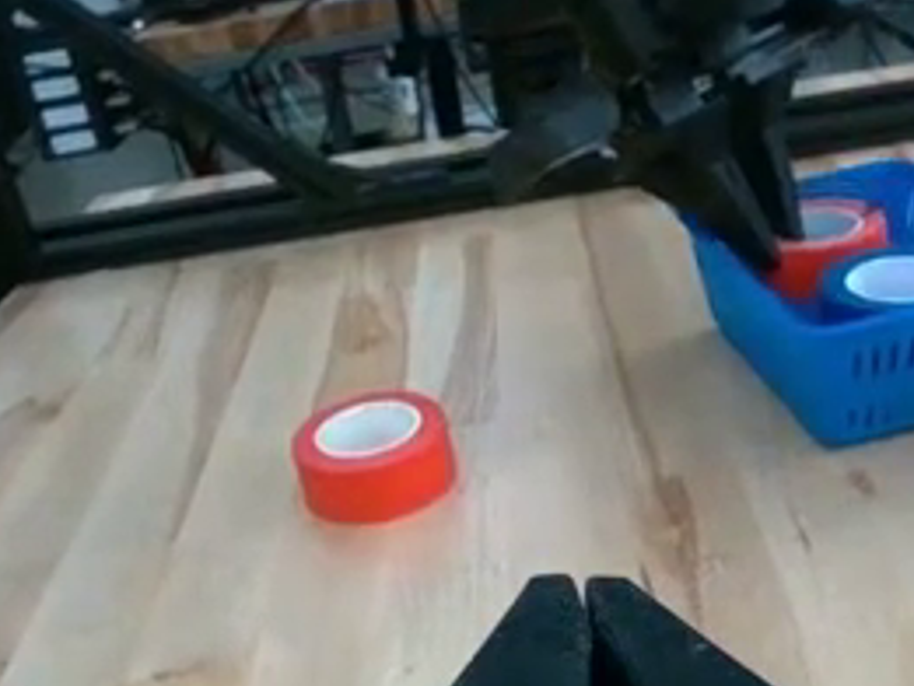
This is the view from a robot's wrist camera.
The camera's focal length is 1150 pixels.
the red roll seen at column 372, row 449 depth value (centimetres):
43.7
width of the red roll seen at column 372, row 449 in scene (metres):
0.060
